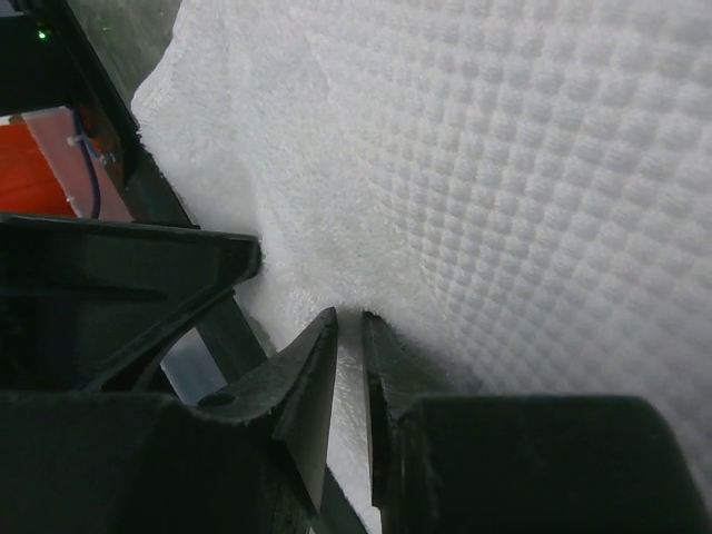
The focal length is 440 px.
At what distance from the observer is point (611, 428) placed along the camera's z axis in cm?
3.2

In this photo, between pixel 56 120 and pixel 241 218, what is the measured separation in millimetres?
530

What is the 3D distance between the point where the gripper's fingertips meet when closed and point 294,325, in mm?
35

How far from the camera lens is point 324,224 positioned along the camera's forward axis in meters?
0.14

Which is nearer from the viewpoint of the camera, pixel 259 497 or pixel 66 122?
pixel 259 497

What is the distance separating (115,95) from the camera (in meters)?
0.30

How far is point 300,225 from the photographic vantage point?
0.474 feet

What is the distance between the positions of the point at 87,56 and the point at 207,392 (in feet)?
1.13

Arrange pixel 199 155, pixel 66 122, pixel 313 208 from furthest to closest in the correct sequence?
pixel 66 122 → pixel 199 155 → pixel 313 208

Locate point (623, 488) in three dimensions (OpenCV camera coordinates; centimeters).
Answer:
(1.8, 1.5, 3.0)

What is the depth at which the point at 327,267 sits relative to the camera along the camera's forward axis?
0.14 metres

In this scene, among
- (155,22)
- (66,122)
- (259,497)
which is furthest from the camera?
(66,122)

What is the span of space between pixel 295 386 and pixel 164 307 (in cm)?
9.1

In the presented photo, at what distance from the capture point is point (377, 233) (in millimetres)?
120

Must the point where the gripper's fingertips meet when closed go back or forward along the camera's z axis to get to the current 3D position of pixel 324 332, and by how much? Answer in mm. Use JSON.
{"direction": "back", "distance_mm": 28}

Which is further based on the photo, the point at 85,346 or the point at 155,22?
the point at 155,22

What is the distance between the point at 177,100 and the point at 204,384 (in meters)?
0.40

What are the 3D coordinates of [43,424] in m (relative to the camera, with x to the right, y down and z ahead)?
(-0.024, 0.012, 0.033)

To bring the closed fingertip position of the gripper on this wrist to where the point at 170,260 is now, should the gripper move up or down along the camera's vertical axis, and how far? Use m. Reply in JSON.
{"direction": "up", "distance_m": 0.020}

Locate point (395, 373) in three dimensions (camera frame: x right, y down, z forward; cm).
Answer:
(0.6, 2.2, 9.0)

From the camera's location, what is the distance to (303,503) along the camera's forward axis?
0.09 metres

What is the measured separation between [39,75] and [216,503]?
14.81 inches

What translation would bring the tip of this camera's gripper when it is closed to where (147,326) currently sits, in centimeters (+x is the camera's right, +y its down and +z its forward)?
(-7.1, 0.3, 0.3)

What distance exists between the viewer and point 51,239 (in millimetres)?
145

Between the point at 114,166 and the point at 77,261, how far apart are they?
0.25m

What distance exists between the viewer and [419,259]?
0.372 ft

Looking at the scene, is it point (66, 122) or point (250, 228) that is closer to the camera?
point (250, 228)
